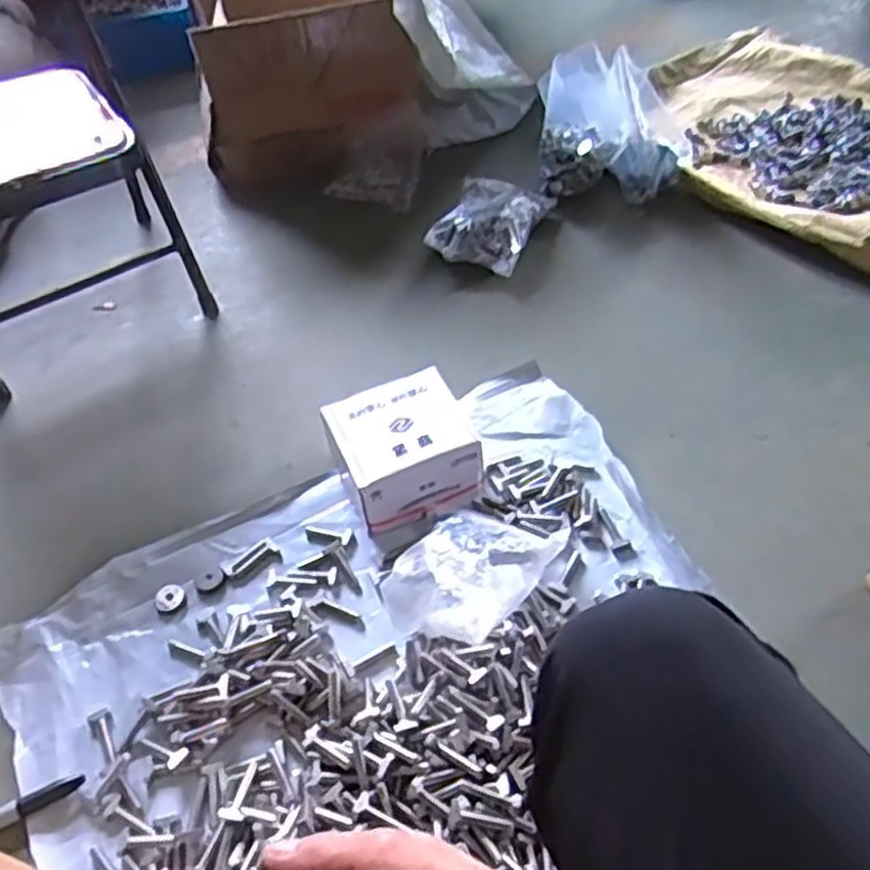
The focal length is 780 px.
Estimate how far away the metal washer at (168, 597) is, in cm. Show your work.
Opposite edges: (154, 599), (186, 599)
Physical size ≈ 3.4 cm
Size in the image = 186 − 154 = 32 px
Distance from the camera = focal length × physical size / size in the image = 780 × 3.4 / 32 = 82.9 cm
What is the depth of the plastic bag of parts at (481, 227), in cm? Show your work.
Opposite edges: (504, 181), (452, 262)
Physical size ≈ 14.7 cm
Size in the image = √((504 − 452)² + (262 − 181)²) = 96 px
Distance from the camera = focal length × physical size / size in the image = 780 × 14.7 / 96 = 119.4 cm
